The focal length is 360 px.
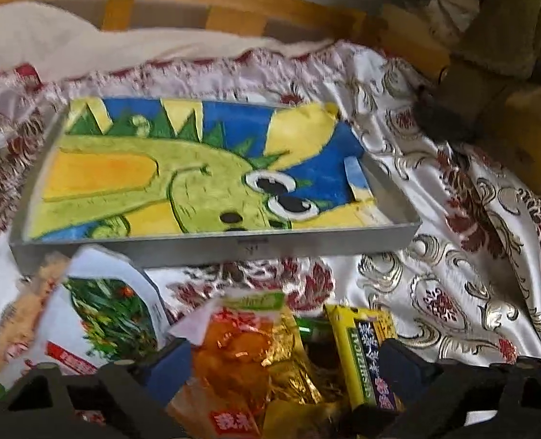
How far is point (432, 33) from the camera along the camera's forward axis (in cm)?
57.7

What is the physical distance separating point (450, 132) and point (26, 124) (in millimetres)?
546

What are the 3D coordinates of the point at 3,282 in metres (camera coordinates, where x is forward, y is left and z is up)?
(0.210, 0.202, -0.041)

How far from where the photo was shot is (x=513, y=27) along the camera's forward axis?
355 millimetres

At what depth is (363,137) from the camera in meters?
0.508

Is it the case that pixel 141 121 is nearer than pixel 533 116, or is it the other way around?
pixel 141 121

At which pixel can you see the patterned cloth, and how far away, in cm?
(452,288), 35.2 cm

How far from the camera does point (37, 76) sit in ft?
1.227

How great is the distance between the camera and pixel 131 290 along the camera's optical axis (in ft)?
0.629

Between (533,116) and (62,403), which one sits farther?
(533,116)

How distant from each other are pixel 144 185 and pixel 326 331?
0.216 m

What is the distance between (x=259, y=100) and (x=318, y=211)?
0.243 metres

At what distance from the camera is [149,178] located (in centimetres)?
34.0

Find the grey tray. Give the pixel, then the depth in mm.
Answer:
(216,245), 257 mm

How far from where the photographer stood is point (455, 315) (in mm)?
316

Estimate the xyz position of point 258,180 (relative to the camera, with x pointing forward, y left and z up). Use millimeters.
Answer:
(377, 12, 41)

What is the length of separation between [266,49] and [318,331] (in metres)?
0.492

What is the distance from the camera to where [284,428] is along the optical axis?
0.618 feet

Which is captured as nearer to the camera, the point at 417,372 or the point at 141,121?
the point at 417,372
